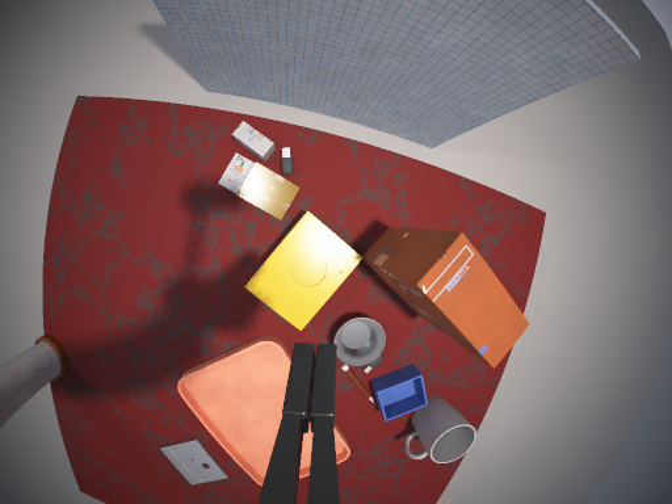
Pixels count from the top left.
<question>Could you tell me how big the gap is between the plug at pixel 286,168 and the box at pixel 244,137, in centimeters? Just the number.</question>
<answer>1.0</answer>
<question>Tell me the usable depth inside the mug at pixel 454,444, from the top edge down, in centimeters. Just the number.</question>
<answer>9.8</answer>
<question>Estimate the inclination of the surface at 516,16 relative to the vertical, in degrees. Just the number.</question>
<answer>0</answer>
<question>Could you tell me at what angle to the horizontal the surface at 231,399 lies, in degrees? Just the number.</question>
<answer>0</answer>
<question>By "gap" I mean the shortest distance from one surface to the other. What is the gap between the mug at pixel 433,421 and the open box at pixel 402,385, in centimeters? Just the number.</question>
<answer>2.5</answer>
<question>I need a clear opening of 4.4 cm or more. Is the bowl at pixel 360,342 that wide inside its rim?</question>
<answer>Yes.</answer>
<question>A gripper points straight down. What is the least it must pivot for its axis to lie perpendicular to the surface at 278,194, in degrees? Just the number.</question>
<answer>13</answer>
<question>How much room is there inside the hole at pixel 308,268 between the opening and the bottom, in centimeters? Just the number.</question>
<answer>0.4</answer>
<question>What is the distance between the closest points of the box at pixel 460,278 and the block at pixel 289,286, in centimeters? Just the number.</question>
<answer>0.9</answer>
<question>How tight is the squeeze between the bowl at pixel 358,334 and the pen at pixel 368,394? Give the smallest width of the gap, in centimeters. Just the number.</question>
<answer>1.6</answer>
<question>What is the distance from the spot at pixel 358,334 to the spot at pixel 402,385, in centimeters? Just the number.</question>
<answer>13.5</answer>
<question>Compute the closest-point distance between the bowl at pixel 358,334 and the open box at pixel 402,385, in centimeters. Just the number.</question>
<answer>5.0</answer>
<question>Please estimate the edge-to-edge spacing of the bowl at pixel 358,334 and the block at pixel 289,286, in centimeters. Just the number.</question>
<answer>4.6</answer>
